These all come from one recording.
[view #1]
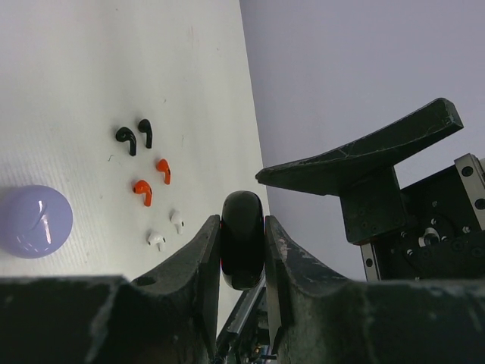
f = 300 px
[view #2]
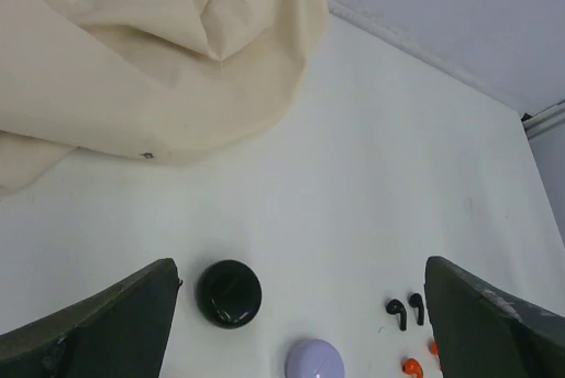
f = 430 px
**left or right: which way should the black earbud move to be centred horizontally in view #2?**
left

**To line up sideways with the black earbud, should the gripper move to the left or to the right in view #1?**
left

